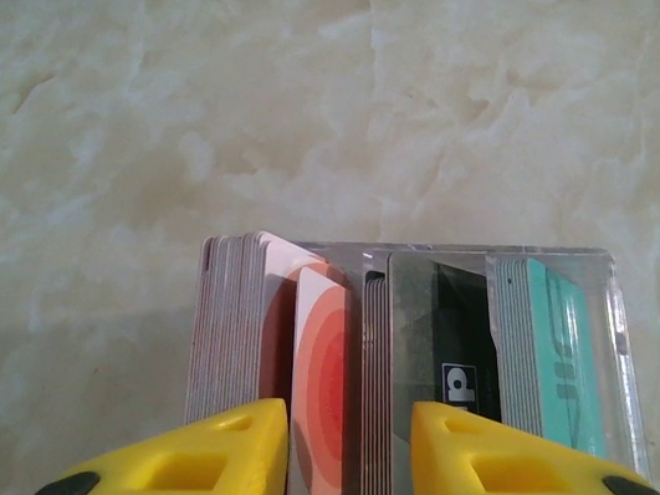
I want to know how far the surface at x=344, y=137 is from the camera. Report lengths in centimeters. 20.9 cm.
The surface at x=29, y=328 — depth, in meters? 0.211 m.
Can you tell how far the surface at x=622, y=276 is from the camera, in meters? 0.171 m.
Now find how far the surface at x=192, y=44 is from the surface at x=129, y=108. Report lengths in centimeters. 4.4 cm.
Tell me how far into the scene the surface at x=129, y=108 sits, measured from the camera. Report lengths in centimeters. 23.6 cm.
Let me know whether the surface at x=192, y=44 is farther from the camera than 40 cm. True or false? False.
